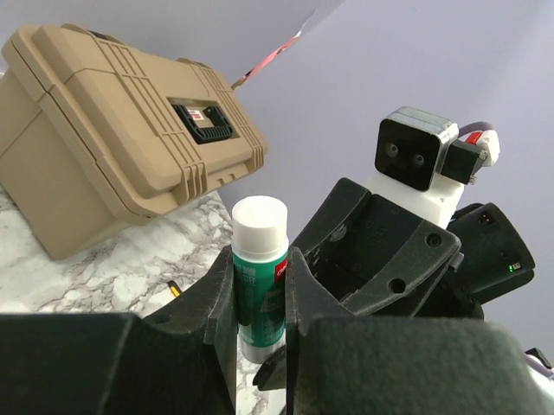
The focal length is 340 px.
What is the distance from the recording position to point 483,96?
0.690 metres

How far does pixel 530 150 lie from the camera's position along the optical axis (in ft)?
2.176

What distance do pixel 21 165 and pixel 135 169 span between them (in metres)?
0.168

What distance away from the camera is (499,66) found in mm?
675

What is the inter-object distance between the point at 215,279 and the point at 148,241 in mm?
557

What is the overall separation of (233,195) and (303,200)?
0.207 meters

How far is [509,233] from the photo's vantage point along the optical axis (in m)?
0.237

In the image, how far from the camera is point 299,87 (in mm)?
853

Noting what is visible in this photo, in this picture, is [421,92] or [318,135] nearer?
[421,92]

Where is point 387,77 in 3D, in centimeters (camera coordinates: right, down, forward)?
(24.4, -30.5, 76.6)

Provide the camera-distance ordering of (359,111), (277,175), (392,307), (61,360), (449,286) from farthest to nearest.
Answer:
(277,175)
(359,111)
(449,286)
(392,307)
(61,360)

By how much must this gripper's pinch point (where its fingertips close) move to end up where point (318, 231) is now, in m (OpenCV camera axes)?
(0.029, -0.007, 0.052)

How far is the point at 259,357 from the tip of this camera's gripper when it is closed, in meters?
0.042

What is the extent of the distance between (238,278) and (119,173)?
29.7 cm

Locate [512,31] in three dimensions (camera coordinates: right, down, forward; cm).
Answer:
(46.0, -35.6, 66.3)

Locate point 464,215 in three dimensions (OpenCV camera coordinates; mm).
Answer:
(143, 3, 261)

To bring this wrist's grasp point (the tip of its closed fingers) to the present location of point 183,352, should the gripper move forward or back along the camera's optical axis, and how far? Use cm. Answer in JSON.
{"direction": "back", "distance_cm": 10.0}

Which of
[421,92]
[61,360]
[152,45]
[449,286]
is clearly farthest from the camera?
[421,92]

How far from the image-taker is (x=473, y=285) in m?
0.253

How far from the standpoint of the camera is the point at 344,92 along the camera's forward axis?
2.647 feet

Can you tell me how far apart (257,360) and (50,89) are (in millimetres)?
366

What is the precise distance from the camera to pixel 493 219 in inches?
9.61

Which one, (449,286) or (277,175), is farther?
(277,175)

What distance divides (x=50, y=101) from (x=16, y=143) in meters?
0.089

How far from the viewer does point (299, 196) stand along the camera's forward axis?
34.18 inches

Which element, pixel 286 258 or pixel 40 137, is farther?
pixel 40 137

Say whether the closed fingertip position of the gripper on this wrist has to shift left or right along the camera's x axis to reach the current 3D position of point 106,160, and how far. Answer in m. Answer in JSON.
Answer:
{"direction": "left", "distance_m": 0.177}
